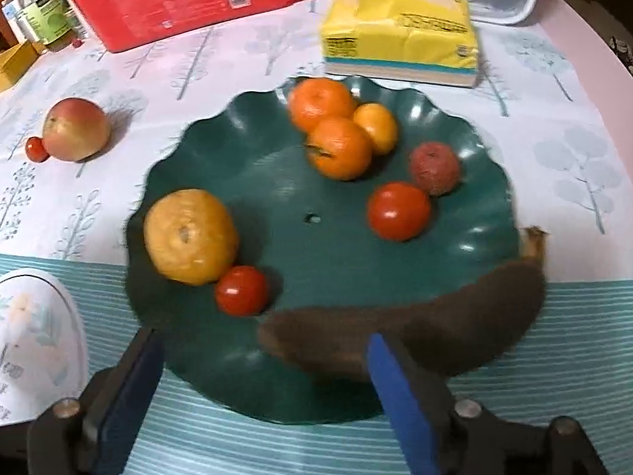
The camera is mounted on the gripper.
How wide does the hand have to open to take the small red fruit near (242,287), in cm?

Roughly 2.9 centimetres

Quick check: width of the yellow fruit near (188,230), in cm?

Roughly 5.0 centimetres

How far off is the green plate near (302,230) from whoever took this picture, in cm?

Roughly 22.7 centimetres

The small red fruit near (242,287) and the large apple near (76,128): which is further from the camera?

The large apple

